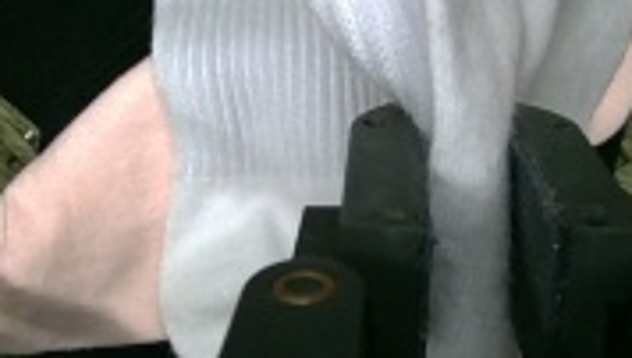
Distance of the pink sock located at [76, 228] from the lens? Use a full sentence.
Judging by eye, the pink sock located at [76, 228] is 198 millimetres from the camera.
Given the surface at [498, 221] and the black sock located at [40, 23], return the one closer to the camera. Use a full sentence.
Of the surface at [498, 221] and the black sock located at [40, 23], the one in front from the camera's view is the surface at [498, 221].
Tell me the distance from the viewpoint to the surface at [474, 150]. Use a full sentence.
Measured from the camera, the surface at [474, 150] is 93 millimetres away.
